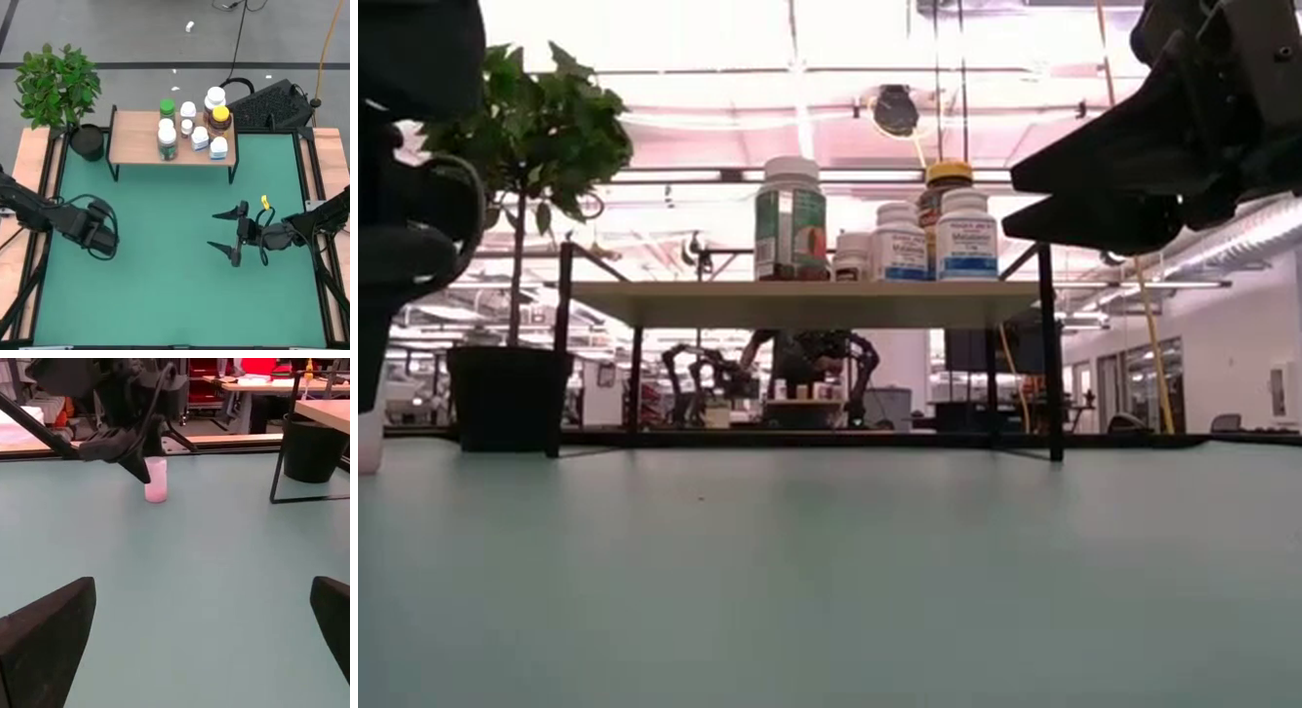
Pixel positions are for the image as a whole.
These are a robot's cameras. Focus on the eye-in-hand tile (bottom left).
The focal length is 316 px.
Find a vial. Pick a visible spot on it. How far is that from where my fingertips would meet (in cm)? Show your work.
Where the fingertips would meet: pixel (203, 588), depth ≈ 10.9 cm
Vial: pixel (153, 482), depth ≈ 45.1 cm
Forward = object depth - fingertip depth = 45.1 - 10.9 = 34.2 cm
Right of the fingertips ≈ -3.7 cm
Down from the fingertips ≈ -9.4 cm
Straight-line distance = √(forward² + right² + down²) = √(34.2² + (-3.7)² + (-9.4)²) = 35.7 cm
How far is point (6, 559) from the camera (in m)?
0.344
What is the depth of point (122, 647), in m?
0.252
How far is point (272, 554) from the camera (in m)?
0.366
